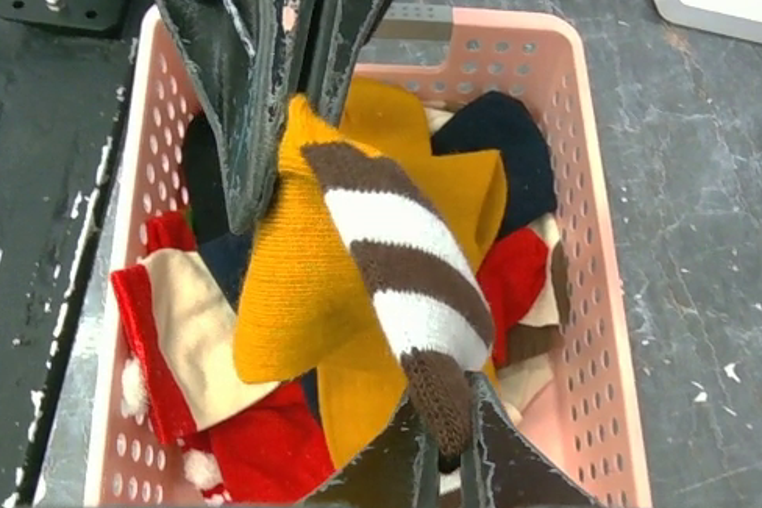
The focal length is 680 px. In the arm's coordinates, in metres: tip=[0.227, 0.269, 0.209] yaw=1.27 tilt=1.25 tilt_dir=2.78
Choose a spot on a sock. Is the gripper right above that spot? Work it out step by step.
Sock: pixel (494, 125)
Going straight down, the gripper lands at: (453, 384)
Error right in the image ≈ 0.047 m
Error up in the image ≈ 0.183 m
Image right, in the arm's axes = (cos(yaw), sin(yaw)) = (cos(1.27), sin(1.27)) = (0.296, 0.955)
Image up, in the arm's axes = (-sin(yaw), cos(yaw)) = (-0.955, 0.296)
Move = error right · image right + error up · image up = 0.047 · (0.296, 0.955) + 0.183 · (-0.955, 0.296) = (-0.161, 0.099) m
Target = tip + move = (0.227, 0.269) + (-0.161, 0.099) = (0.066, 0.368) m
Distance to move = √((-0.161)² + 0.099²) = 0.189 m
Lined up (within 0.02 m)? 0.189 ≥ 0.02, so no
